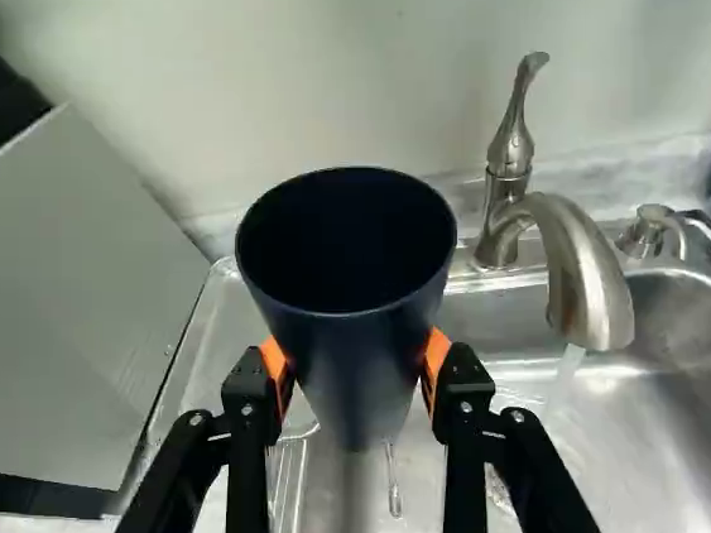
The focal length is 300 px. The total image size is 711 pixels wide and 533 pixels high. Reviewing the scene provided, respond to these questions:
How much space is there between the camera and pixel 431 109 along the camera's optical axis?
0.409 meters

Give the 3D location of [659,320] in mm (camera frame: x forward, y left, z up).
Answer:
(441, -454, -80)

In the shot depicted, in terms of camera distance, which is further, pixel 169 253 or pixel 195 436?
pixel 169 253

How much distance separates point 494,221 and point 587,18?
23.8 centimetres

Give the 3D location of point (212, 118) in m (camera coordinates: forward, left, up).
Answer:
(0.427, 0.199, 0.207)

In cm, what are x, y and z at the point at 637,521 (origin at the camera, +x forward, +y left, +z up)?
(39.3, -39.1, -35.4)

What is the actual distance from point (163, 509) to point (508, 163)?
1.258 ft

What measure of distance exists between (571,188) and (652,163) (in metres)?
0.104

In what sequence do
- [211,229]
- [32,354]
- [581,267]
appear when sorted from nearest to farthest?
1. [581,267]
2. [32,354]
3. [211,229]

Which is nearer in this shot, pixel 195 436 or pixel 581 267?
pixel 195 436

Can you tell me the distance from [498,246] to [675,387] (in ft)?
1.240

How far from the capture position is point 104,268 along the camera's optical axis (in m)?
0.359

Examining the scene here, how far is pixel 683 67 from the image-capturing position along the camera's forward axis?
36.1 centimetres

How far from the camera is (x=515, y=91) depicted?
0.960 feet

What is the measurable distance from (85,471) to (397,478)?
42.1 cm

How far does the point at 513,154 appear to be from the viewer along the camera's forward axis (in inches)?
12.95

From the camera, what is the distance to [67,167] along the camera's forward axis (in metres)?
0.333

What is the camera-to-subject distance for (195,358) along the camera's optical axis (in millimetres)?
459

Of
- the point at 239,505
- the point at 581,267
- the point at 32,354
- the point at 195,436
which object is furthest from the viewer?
the point at 32,354

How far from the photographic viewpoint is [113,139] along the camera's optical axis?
17.83 inches

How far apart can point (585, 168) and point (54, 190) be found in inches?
26.18

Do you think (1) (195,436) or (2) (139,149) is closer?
(1) (195,436)

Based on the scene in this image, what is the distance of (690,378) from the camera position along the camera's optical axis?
441mm
